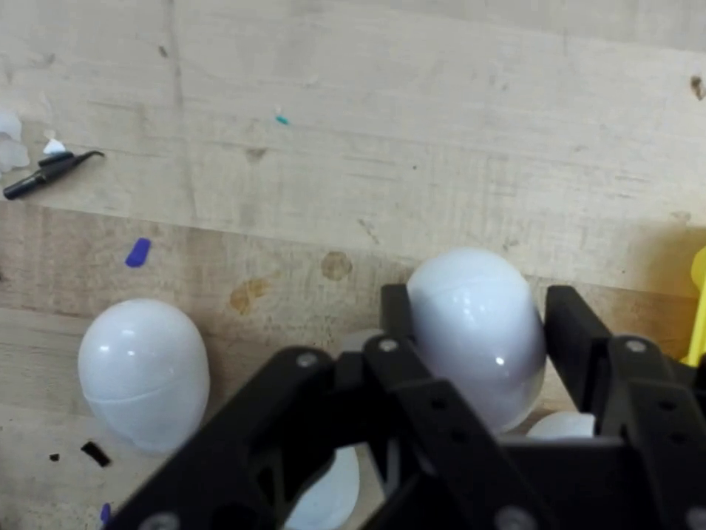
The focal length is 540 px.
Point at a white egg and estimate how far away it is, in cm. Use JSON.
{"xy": [143, 357], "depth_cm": 19.5}
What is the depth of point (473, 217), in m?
0.22
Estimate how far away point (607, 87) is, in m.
0.20
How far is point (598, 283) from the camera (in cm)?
22.1
